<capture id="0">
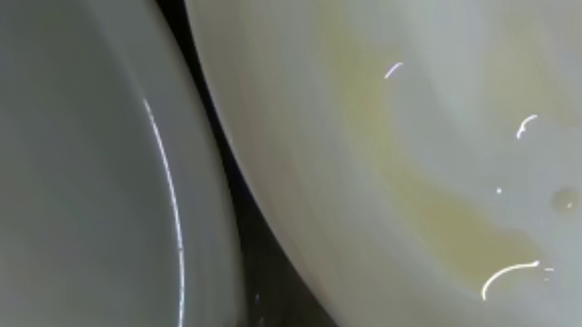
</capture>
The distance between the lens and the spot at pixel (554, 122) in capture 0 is 94 mm.
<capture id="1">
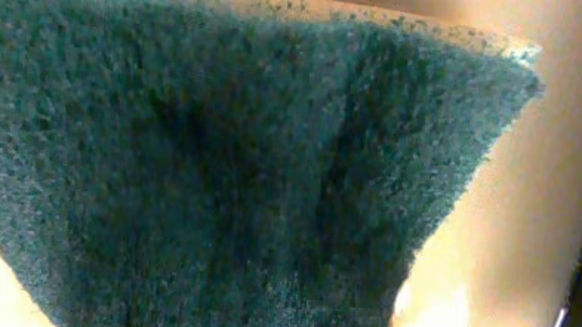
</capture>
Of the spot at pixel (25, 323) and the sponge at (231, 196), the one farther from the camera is the spot at pixel (25, 323).
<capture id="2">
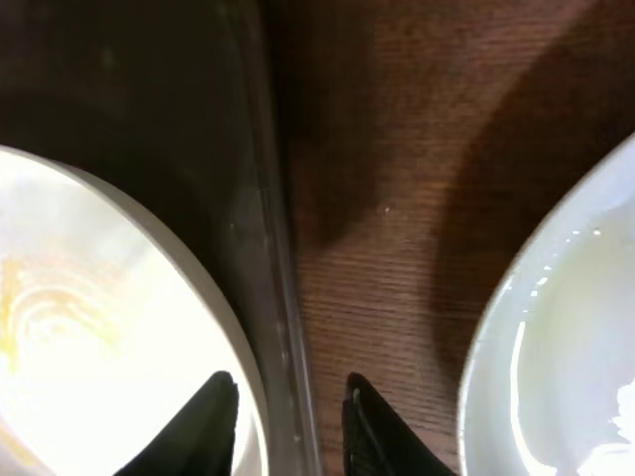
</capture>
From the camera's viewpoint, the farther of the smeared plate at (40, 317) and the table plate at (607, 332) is the smeared plate.
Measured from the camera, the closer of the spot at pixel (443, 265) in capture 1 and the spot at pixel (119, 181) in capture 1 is the spot at pixel (119, 181) in capture 1.
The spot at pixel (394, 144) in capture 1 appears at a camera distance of 63 mm.
